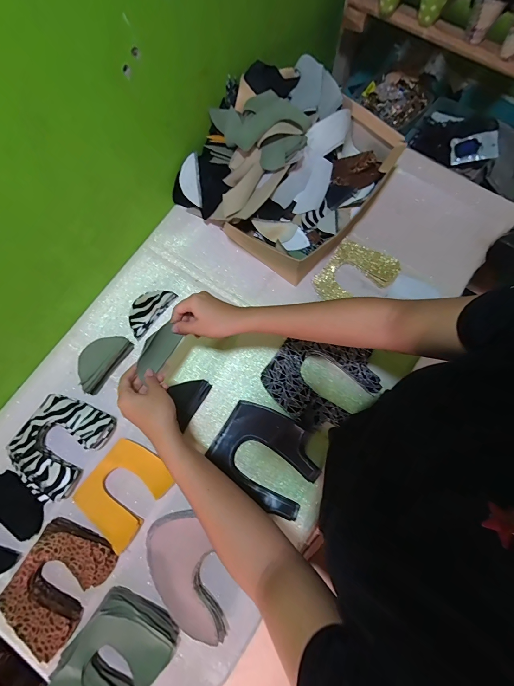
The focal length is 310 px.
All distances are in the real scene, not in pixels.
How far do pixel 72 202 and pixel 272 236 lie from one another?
35.1 cm

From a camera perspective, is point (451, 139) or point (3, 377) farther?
point (451, 139)

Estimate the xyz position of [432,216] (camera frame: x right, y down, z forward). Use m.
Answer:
(0.387, -0.278, 0.683)

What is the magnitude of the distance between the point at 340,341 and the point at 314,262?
199mm

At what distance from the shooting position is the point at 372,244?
2.195ft

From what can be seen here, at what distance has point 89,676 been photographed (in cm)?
46.5

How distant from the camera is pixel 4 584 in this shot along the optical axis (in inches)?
20.99

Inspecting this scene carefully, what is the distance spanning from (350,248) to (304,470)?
435 mm

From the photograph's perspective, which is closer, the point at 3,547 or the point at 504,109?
the point at 3,547

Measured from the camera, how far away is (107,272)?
63.2 centimetres

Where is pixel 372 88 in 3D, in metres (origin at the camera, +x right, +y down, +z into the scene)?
(0.308, -0.677, 0.823)

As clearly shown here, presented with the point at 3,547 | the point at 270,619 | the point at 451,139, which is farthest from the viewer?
the point at 451,139

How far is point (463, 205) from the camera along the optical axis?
2.184 feet

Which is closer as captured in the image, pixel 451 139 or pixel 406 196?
pixel 406 196

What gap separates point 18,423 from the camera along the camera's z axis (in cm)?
60.3

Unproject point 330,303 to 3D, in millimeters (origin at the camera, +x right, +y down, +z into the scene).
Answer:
(101, -54, 424)

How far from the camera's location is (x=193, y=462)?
0.382 meters

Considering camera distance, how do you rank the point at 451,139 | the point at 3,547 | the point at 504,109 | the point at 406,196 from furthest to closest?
the point at 504,109
the point at 451,139
the point at 406,196
the point at 3,547

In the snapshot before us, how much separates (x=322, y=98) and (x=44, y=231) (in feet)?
1.903

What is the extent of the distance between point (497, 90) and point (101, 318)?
125.3 cm

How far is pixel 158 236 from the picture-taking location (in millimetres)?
675

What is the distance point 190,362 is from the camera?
60.1 cm

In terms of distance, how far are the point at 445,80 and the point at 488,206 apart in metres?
0.578
